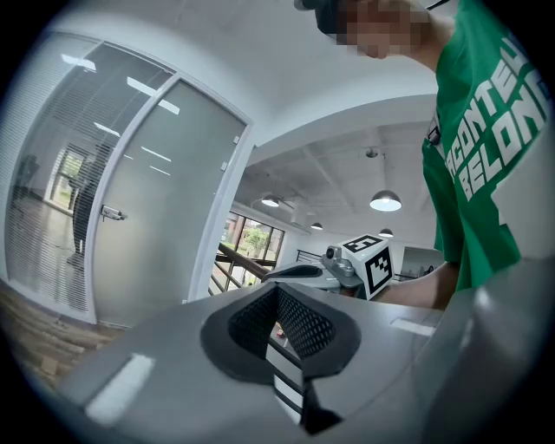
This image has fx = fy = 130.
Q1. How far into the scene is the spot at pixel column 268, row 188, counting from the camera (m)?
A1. 4.52 meters

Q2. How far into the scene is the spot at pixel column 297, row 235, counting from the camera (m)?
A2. 6.39 meters

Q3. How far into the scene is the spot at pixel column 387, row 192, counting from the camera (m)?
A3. 1.66 meters

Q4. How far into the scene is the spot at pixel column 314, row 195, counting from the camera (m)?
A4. 4.68 meters

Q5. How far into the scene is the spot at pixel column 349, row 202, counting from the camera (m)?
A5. 4.47 meters

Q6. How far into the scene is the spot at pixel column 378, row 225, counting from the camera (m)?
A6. 4.31 meters

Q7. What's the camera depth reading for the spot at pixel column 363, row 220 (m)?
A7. 4.72 meters

